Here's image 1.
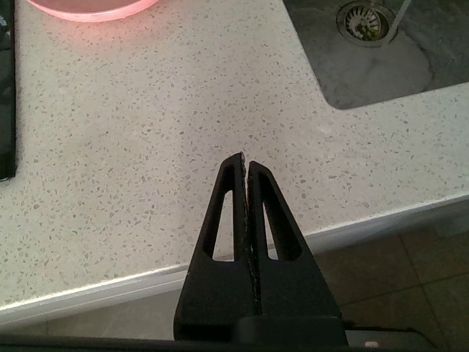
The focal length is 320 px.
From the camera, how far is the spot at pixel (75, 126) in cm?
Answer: roughly 29.6 cm
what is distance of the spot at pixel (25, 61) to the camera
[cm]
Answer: roughly 32.9 cm
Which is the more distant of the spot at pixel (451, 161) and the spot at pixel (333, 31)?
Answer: the spot at pixel (333, 31)
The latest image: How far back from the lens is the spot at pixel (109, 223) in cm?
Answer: roughly 26.0 cm
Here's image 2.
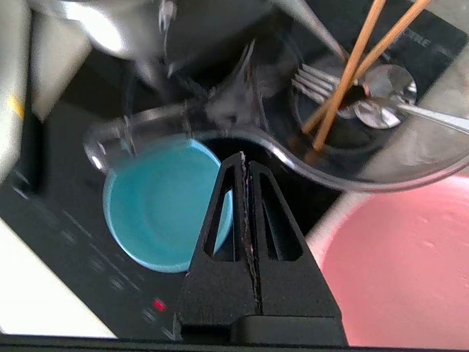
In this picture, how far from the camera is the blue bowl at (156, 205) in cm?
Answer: roughly 31.9 cm
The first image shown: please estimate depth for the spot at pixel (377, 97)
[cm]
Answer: roughly 31.8 cm
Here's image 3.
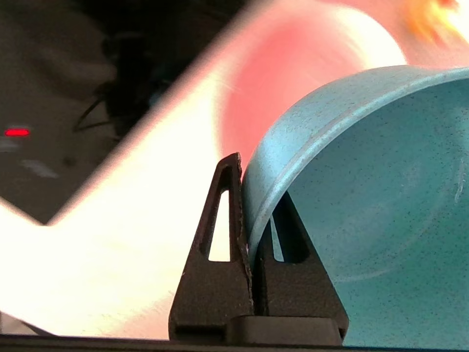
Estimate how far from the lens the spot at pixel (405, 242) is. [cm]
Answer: roughly 16.1 cm
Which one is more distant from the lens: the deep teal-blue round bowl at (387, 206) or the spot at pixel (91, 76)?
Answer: the spot at pixel (91, 76)
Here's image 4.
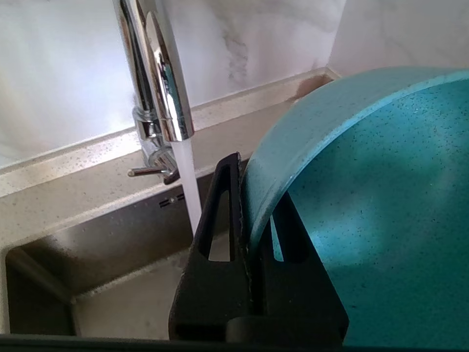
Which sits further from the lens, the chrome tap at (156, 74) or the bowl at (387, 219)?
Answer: the chrome tap
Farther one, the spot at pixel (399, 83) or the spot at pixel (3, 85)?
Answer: the spot at pixel (3, 85)
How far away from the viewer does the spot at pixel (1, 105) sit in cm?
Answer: roughly 39.4 cm
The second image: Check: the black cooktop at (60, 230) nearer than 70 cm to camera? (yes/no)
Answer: yes
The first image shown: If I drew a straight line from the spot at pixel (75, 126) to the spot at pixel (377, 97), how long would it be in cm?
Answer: roughly 29.4 cm
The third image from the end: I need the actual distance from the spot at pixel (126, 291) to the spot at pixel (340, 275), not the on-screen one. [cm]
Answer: roughly 21.6 cm
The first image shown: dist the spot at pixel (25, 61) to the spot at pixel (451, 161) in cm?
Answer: roughly 43.5 cm
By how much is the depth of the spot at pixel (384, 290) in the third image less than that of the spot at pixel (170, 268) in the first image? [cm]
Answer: 9.5 cm
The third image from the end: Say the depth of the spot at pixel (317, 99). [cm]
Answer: roughly 31.3 cm
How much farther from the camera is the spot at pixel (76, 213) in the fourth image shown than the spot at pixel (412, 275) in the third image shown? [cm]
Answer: 30.5 cm
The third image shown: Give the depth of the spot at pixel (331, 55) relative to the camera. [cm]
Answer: roughly 33.5 cm
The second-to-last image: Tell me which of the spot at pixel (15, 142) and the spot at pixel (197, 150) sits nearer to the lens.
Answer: the spot at pixel (15, 142)
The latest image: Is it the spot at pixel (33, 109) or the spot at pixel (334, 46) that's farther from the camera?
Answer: the spot at pixel (334, 46)
